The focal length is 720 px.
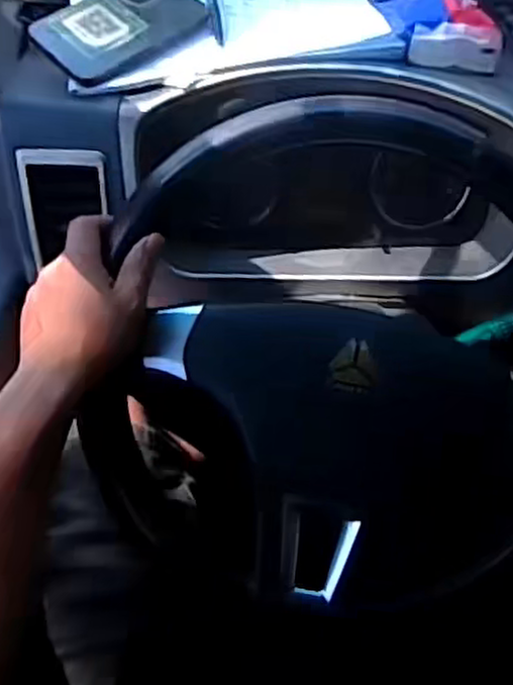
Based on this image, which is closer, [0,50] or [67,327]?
[67,327]

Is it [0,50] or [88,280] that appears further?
[0,50]

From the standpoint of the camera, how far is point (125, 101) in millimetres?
653

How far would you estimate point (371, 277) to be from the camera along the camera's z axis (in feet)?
2.334

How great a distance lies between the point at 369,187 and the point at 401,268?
9.5 cm

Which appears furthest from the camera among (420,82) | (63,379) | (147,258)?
(420,82)

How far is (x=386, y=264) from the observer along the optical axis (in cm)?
72.2

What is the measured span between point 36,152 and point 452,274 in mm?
394

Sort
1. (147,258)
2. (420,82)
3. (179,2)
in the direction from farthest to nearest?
(179,2)
(420,82)
(147,258)

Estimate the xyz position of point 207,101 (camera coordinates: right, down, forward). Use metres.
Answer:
(-0.041, -0.209, 0.651)

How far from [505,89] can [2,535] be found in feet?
1.821

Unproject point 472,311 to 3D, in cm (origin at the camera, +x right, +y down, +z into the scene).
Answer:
(19.9, -2.8, 65.2)

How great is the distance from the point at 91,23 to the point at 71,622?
52.3 centimetres

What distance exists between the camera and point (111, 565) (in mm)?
615

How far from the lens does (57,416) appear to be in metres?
0.490

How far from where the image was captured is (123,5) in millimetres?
697

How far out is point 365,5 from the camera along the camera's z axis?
2.492ft

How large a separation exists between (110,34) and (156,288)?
0.225 m

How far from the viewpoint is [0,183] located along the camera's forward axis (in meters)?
0.700

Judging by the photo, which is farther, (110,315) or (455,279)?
(455,279)

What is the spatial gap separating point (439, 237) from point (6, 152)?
0.416 m

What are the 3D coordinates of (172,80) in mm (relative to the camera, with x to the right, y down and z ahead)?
(-73, -230, 664)

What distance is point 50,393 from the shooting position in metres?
0.481
